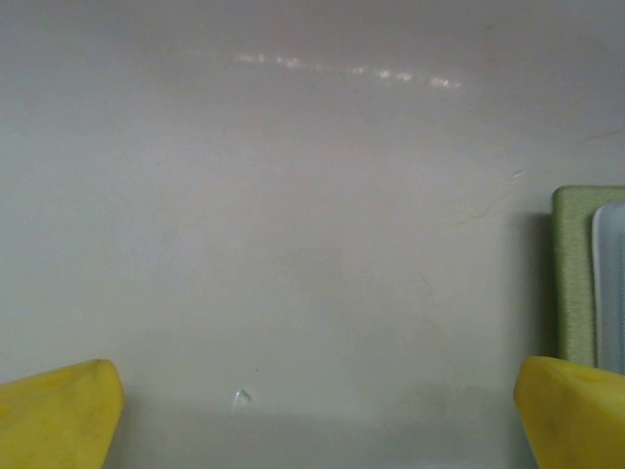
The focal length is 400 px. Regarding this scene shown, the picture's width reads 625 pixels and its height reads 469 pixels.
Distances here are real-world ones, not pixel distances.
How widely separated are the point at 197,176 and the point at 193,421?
67 millimetres

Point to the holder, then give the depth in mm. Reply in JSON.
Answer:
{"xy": [574, 273], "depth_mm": 105}

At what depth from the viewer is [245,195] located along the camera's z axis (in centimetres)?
11.2

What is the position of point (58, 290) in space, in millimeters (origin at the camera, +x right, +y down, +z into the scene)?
(-70, 15, 107)

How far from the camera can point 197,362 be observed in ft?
0.35

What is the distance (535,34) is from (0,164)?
6.34 inches

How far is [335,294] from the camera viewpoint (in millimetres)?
111

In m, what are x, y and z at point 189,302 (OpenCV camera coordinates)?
(-0.034, 0.019, 0.109)

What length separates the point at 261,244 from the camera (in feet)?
0.36

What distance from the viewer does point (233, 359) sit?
0.11 metres

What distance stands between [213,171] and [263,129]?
0.061ft

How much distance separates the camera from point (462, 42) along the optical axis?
0.12 metres

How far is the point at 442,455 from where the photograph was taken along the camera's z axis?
0.11 m

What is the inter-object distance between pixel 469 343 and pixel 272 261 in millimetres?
61

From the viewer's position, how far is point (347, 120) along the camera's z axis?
114mm
